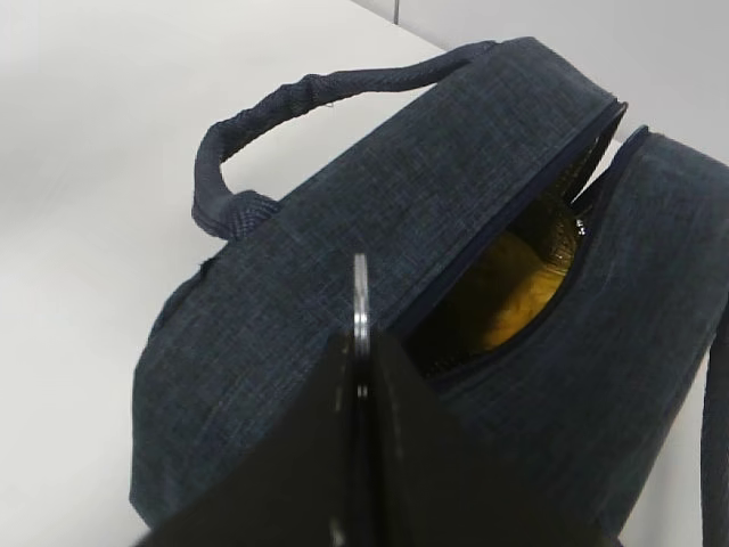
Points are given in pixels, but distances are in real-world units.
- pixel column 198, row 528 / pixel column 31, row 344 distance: 36.1 centimeters
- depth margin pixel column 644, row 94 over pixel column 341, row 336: 35.0 centimeters
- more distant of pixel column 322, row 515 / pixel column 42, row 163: pixel column 42, row 163
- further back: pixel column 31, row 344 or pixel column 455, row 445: pixel column 31, row 344
